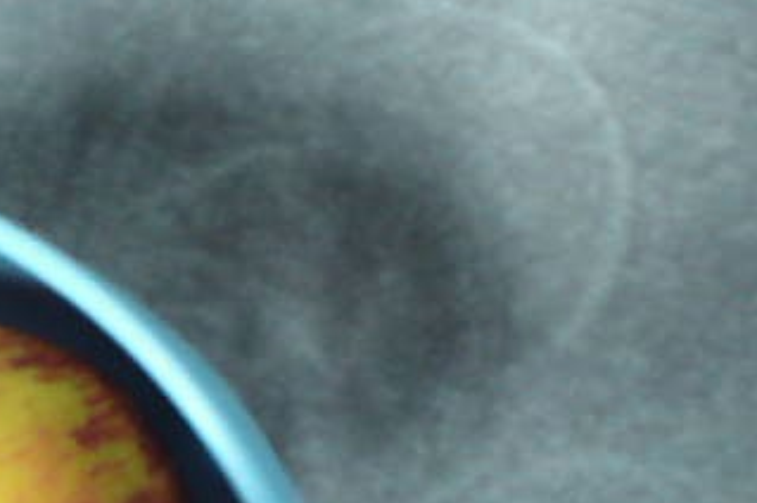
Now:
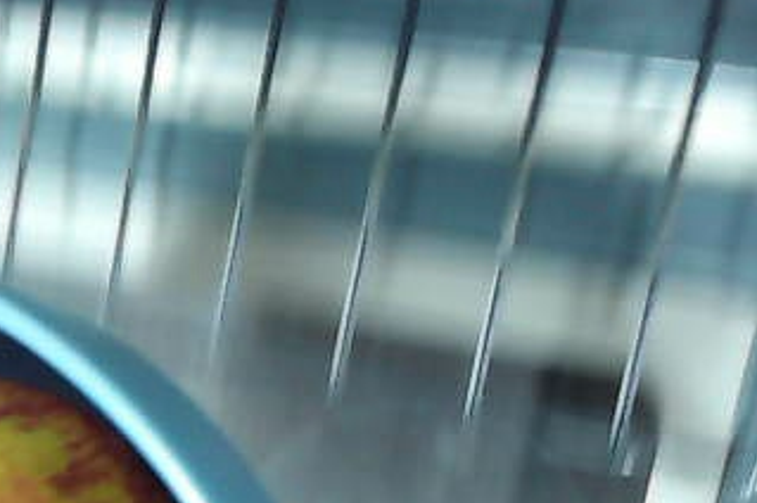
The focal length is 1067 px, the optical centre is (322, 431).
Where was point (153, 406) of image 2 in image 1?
moved
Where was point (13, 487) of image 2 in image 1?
moved
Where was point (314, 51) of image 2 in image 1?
out of view
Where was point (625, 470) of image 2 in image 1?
out of view
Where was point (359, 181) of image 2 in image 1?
out of view
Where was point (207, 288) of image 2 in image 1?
out of view
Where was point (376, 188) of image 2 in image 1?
out of view
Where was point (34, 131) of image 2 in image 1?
out of view
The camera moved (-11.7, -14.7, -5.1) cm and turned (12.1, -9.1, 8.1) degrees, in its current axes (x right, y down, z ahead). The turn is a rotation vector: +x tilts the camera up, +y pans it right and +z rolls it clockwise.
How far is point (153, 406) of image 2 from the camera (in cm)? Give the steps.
Match in image 1: it moved, so can't triangulate
Depth ≈ 9.3 cm
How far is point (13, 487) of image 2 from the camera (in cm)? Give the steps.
Match in image 1: it moved, so can't triangulate
Depth ≈ 10.1 cm
